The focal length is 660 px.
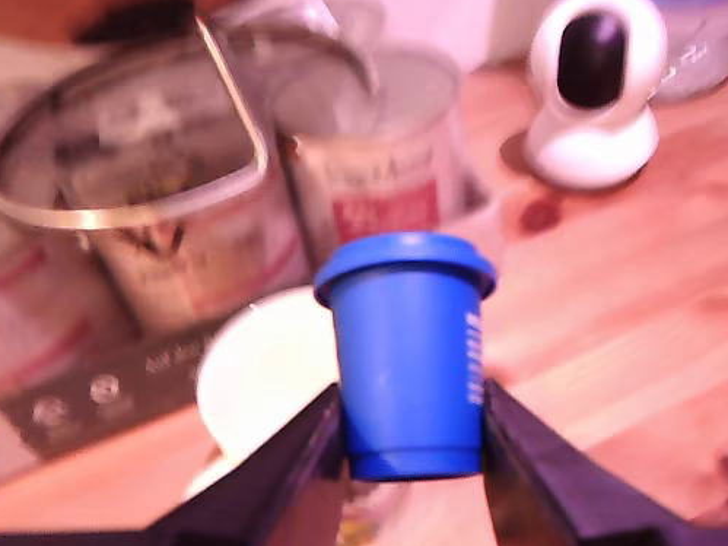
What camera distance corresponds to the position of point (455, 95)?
1.055ft

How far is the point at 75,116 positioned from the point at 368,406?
319 millimetres

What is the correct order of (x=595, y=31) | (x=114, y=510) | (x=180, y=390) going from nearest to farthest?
1. (x=114, y=510)
2. (x=180, y=390)
3. (x=595, y=31)

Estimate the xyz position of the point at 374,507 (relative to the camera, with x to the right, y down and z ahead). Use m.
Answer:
(0.004, 0.093, 0.266)

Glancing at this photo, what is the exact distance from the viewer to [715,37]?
0.476 m

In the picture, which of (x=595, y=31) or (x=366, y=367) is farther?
(x=595, y=31)

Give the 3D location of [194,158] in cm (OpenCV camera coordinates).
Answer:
(-8.0, -5.4, 31.3)

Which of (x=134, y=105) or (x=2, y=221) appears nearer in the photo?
(x=2, y=221)

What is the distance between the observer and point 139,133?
0.340 metres

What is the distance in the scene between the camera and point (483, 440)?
0.117 m

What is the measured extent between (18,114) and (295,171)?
0.561ft

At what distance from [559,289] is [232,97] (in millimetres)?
212

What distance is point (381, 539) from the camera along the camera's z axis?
0.289 meters

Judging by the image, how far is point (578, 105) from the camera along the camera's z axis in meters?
0.407

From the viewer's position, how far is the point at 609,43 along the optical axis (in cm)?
38.0

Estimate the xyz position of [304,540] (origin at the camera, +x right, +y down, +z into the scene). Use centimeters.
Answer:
(-0.9, 4.0, 10.0)

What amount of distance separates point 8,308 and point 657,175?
1.278 ft

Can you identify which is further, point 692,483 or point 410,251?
point 692,483

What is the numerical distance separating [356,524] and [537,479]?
0.195 meters

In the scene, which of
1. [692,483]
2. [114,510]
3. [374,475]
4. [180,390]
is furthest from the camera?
[180,390]

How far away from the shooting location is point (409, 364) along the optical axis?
0.364 ft

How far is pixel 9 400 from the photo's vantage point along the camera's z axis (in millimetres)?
312

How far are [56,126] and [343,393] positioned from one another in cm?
30.8
